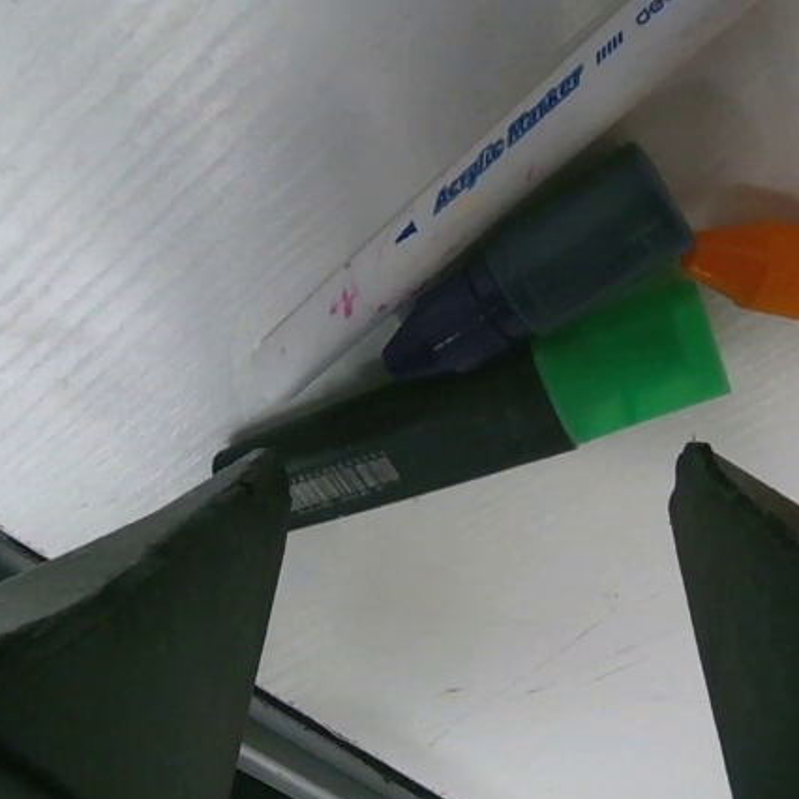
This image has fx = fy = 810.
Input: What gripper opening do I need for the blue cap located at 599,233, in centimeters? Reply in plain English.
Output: Measured across, the blue cap located at 599,233 comes to 1.9cm.
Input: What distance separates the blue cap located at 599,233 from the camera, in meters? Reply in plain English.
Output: From the lens, the blue cap located at 599,233 is about 0.131m away.
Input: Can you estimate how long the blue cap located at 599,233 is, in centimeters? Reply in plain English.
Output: The span of the blue cap located at 599,233 along its longest direction is 5.8cm.
